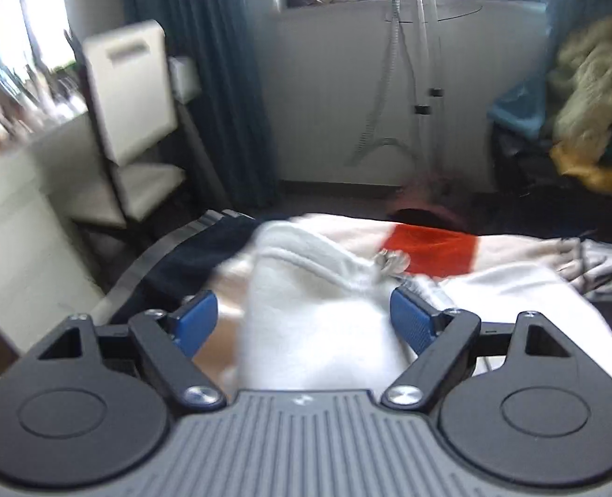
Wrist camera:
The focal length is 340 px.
What's the z-distance of the dark cloth at pixel <201, 260> from the camera? Reply in plain English. About 12.4 in.
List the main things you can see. Gripper, pile of cloth, chair, curtain, hanging cable
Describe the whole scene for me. A black gripper with blue pads on its jaws is in front of a pile of white, dark and red cloth. Behind the pile are a chair, a blue curtain, a pale wall and a hanging cable. Parts of the view are blurry.
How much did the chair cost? The photo can't tell me that.
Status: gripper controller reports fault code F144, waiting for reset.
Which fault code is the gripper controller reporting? F144
